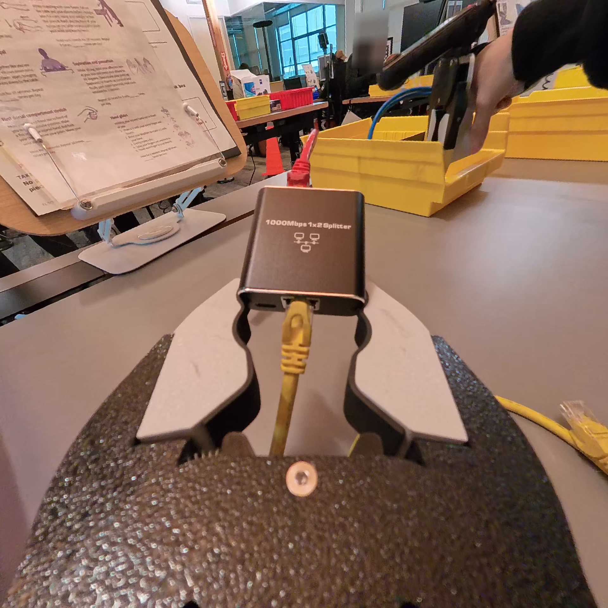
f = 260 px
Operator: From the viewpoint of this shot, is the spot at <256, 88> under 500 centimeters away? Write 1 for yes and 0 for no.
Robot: 1
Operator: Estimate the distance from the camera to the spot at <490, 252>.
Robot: 30.5 centimeters
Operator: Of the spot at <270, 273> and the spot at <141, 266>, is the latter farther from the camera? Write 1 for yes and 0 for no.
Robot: 1
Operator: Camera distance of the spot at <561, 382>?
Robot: 17.7 centimeters
